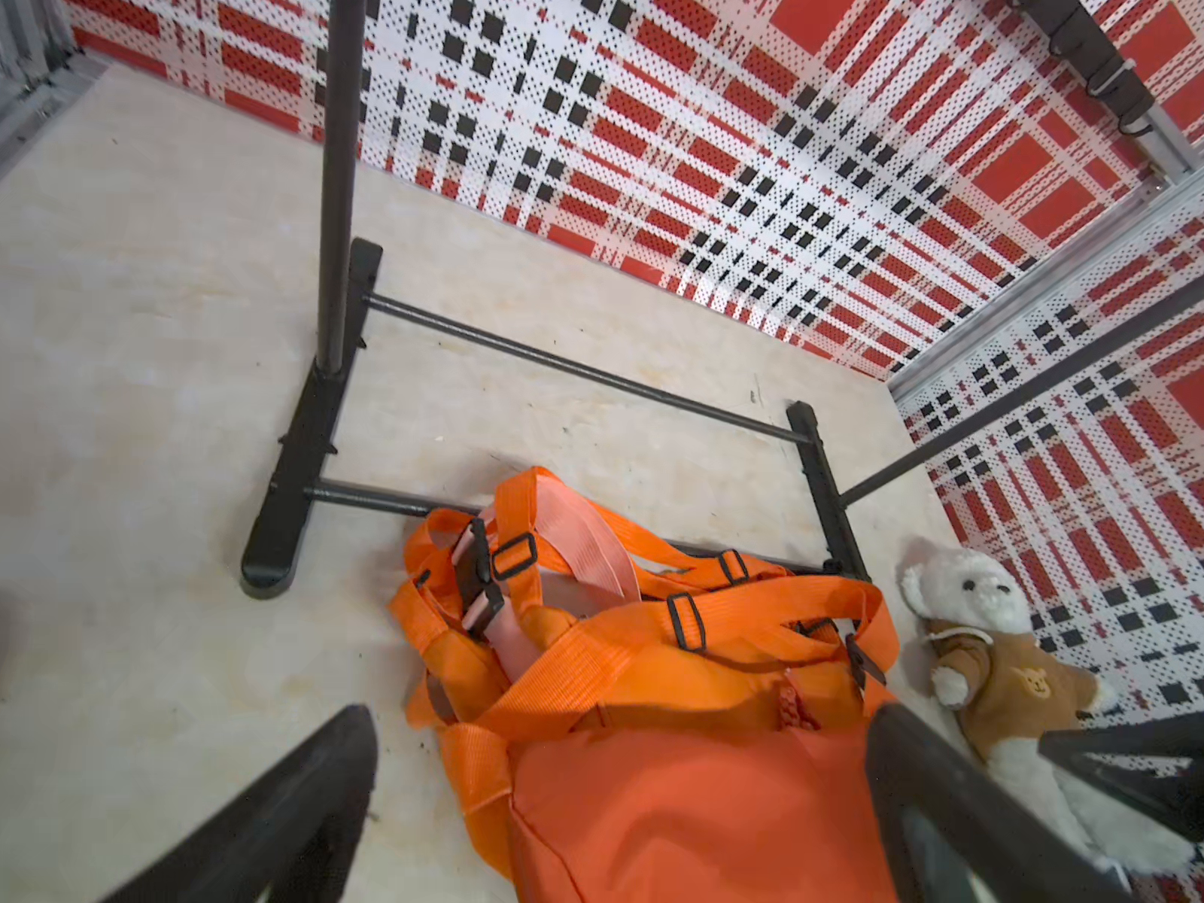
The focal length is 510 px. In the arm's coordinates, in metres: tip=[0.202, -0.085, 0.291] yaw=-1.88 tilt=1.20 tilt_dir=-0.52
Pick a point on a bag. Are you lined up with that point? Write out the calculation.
Bag: pixel (559, 637)
Spot straight below the gripper: (381, 833)
Error right in the image ≈ 0.058 m
Error up in the image ≈ 0.082 m
Image right, in the arm's axes = (cos(yaw), sin(yaw)) = (cos(-1.88), sin(-1.88)) = (-0.304, -0.953)
Image up, in the arm's axes = (-sin(yaw), cos(yaw)) = (0.953, -0.304)
Move = error right · image right + error up · image up = 0.058 · (-0.304, -0.953) + 0.082 · (0.953, -0.304) = (0.061, -0.080) m
New position = tip + move = (0.202, -0.085) + (0.061, -0.080) = (0.263, -0.165) m
Length of the move = √(0.061² + (-0.080)²) = 0.101 m
Lined up (within 0.02 m)? 0.101 ≥ 0.02, so no
